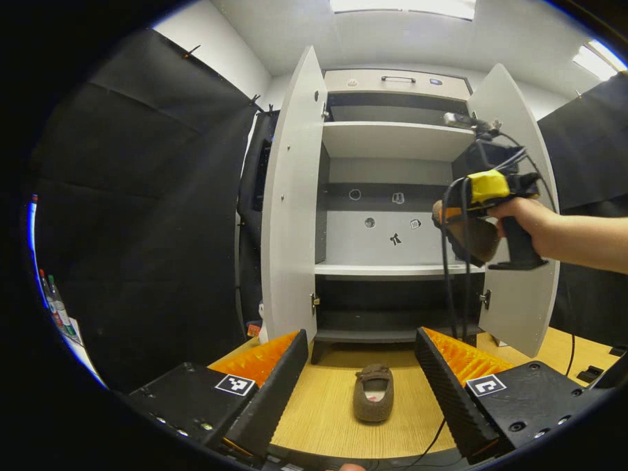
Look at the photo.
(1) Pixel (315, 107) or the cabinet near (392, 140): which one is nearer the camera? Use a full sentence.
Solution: In the comparison between pixel (315, 107) and the cabinet near (392, 140), the closer to the camera is pixel (315, 107).
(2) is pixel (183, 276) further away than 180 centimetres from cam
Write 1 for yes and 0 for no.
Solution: 0
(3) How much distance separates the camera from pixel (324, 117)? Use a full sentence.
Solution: Relative to the camera, pixel (324, 117) sits at a depth of 58.5 centimetres.
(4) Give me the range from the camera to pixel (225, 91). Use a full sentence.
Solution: Pixel (225, 91) has a depth from the camera of 91.9 centimetres.
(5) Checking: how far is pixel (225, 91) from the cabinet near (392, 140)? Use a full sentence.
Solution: In the real scene, pixel (225, 91) and the cabinet near (392, 140) are separated by 100.5 centimetres, point to point.
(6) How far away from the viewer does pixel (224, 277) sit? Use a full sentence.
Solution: Seen from the camera, pixel (224, 277) lies at a depth of 105.4 centimetres.
